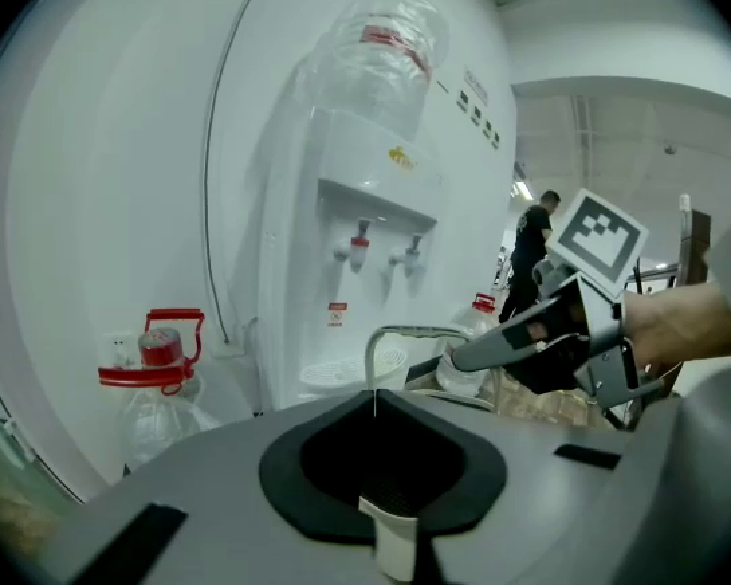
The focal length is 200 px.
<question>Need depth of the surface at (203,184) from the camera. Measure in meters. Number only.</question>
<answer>0.325</answer>
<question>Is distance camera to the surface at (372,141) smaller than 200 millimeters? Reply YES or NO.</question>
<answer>NO</answer>
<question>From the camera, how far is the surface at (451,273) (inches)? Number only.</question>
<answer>36.9</answer>
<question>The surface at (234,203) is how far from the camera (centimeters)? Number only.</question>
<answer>37.5</answer>
